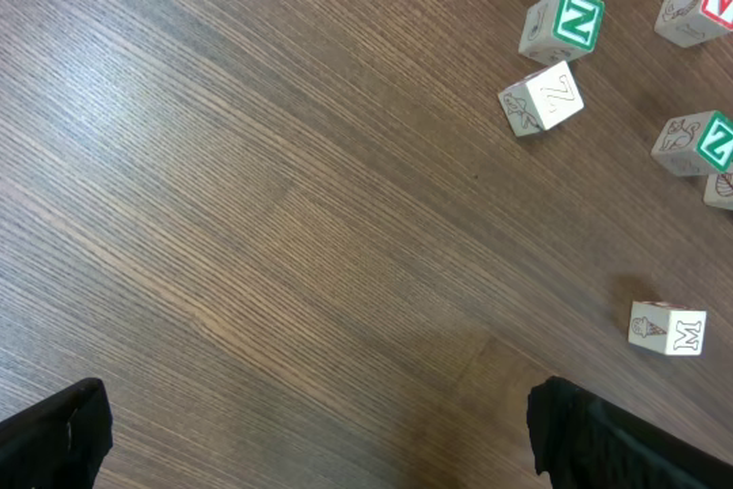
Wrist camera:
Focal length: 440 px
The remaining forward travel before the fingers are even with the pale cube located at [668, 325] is 6.4 inches.
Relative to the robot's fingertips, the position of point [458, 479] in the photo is lower.
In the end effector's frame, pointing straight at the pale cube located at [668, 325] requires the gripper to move down.
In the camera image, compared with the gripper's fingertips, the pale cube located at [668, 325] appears higher.
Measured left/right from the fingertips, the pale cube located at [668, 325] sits 8.8 inches to the right.
